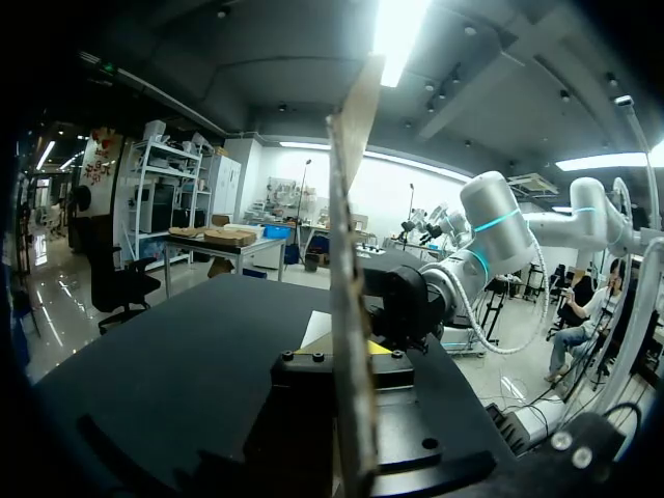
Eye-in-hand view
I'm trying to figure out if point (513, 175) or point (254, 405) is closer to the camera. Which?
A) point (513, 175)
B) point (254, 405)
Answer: B
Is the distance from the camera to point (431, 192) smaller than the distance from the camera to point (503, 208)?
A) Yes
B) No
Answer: B
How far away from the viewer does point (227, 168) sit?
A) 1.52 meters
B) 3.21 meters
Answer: B
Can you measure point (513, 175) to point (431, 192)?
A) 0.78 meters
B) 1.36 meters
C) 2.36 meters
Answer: C
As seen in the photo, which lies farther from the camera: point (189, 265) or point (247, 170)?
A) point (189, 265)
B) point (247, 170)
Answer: B
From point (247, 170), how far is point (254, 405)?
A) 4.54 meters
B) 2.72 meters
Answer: A
